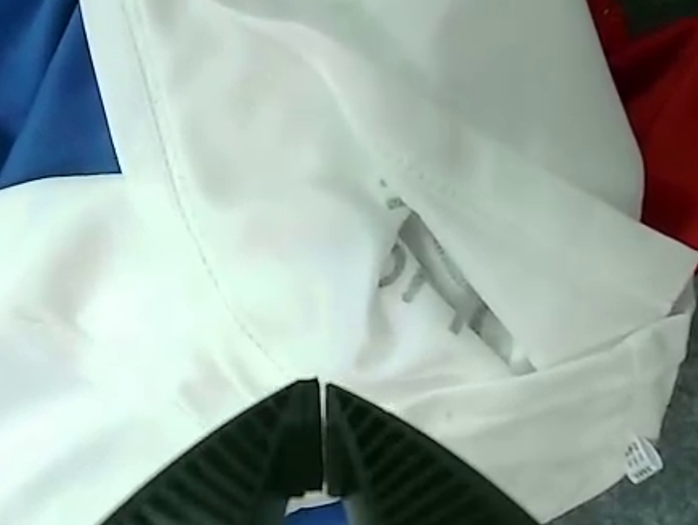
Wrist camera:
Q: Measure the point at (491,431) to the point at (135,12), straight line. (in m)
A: 0.139 m
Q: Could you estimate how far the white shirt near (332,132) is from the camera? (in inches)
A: 7.1 in
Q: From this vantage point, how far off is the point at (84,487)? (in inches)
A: 8.0 in
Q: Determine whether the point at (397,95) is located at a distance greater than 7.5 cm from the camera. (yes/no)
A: yes
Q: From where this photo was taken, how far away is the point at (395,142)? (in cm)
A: 17.4 cm
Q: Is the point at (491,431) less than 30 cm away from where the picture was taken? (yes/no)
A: yes
